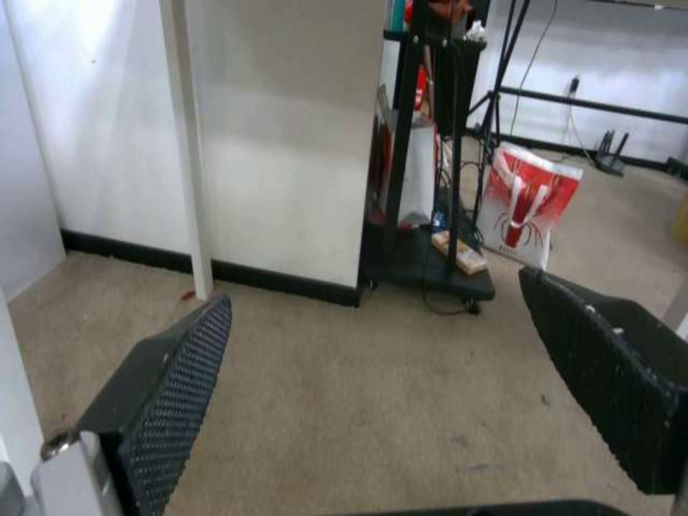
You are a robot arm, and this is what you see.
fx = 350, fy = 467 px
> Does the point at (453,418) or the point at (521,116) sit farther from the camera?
The point at (521,116).
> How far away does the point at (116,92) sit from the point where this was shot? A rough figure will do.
Roughly 861 mm.
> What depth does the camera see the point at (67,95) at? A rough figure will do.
Roughly 875 mm.
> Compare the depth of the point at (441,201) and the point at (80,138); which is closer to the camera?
The point at (80,138).
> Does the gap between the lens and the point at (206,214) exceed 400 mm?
Yes.
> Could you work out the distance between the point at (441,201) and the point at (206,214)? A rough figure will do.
Roughly 940 mm.
